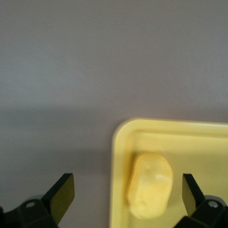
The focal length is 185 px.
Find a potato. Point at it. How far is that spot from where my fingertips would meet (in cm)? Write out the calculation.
Where the fingertips would meet: pixel (128, 185), depth ≈ 16.4 cm
Potato: pixel (150, 185), depth ≈ 25.5 cm
Forward = object depth − fingertip depth = 25.5 − 16.4 = 9.1 cm
Right of the fingertips ≈ 2.5 cm
Down from the fingertips ≈ 3.4 cm
Straight-line distance = √(forward² + right² + down²) = √(9.1² + 2.5² + 3.4²) = 10.0 cm
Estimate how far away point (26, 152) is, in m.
0.306
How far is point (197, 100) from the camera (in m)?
0.281
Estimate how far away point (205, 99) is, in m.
0.280
